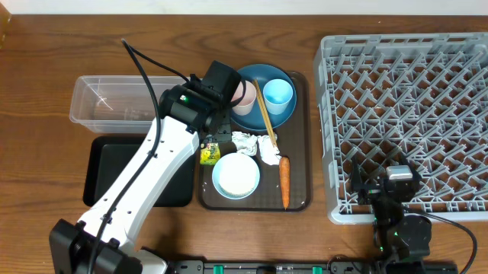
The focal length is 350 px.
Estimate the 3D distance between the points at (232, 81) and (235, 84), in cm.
1.0
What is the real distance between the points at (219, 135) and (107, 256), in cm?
33.1
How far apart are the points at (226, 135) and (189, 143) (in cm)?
20.0
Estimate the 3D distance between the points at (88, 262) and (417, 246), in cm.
50.7
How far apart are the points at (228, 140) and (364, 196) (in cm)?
29.5
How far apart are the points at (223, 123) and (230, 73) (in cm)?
13.7
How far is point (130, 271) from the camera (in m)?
0.43
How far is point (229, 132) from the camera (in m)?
0.67
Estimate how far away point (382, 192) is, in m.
0.69
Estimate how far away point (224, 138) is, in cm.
67.1
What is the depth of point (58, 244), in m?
0.40
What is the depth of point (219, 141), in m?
0.67
